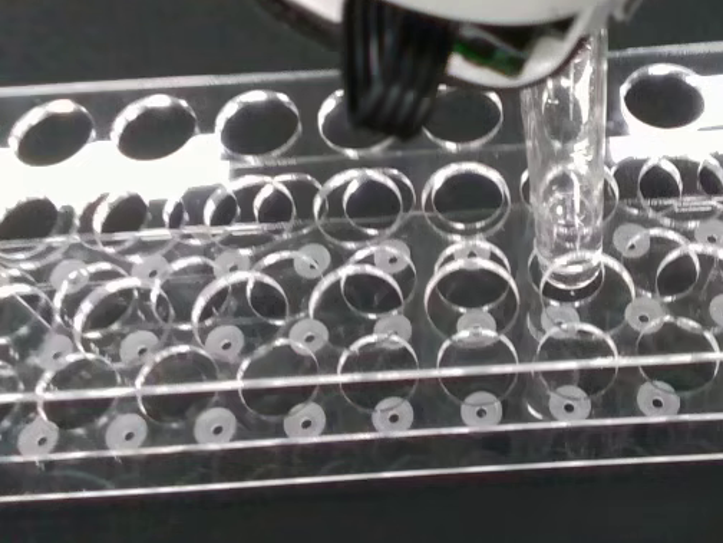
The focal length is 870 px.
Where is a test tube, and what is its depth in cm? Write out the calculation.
Pixel: (563, 107)
Edge pixels: (528, 160), (603, 160)
Size in pixels = 603 − 528 = 75 px
Physical size ≈ 1.6 cm
Depth = focal length × physical size / size in pixels = 870 × 1.6 / 75 = 18.6 cm
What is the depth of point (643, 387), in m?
0.231
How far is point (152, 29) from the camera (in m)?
0.321
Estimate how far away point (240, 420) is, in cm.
23.3
